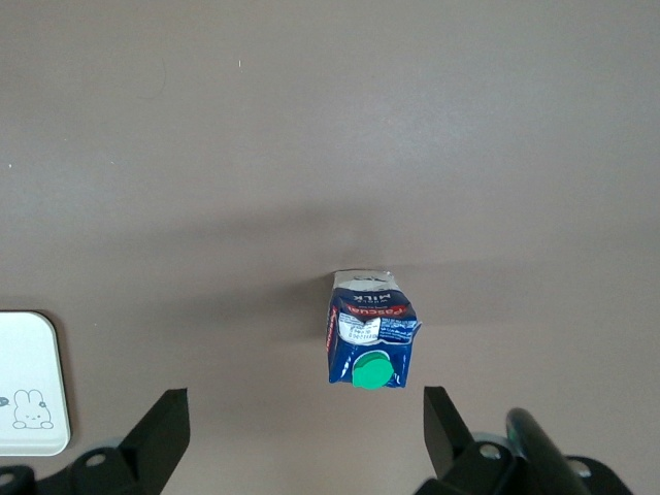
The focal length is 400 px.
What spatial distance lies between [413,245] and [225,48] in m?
0.33

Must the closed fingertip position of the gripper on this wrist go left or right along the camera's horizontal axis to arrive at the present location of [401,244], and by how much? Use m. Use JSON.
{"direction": "right", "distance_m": 0.099}

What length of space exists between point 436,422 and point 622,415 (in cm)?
57.6

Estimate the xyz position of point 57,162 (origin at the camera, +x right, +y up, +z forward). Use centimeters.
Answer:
(-35.3, 11.1, 50.7)

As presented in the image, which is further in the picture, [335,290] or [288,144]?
[288,144]

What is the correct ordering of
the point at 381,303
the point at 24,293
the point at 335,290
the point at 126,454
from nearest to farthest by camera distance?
1. the point at 126,454
2. the point at 381,303
3. the point at 335,290
4. the point at 24,293

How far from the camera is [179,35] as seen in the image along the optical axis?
471mm

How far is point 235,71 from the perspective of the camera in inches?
18.74

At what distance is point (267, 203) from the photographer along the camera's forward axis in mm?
506

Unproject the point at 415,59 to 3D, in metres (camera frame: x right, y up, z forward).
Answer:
(0.097, 0.223, 0.465)

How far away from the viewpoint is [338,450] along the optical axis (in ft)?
1.88

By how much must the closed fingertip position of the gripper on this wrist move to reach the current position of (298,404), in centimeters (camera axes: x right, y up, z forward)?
(-3.7, -15.9, 39.7)

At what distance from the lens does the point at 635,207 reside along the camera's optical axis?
0.49 metres

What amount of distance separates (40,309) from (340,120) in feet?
1.58

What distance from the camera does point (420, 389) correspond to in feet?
1.80

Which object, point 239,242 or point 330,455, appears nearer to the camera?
point 239,242

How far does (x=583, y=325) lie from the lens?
0.52 meters

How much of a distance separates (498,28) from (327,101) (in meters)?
0.21

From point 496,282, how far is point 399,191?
0.567 feet

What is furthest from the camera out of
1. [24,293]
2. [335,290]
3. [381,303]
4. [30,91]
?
[24,293]

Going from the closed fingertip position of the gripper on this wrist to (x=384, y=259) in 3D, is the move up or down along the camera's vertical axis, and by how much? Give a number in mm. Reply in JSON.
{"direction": "up", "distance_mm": 47}

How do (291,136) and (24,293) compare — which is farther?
(24,293)

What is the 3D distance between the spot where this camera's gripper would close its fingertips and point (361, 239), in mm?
357

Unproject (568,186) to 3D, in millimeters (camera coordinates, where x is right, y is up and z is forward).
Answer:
(290, 77, 486)

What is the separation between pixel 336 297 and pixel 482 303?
9.42 inches

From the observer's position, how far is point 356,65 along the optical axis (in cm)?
46.9

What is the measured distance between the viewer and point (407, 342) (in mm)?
320
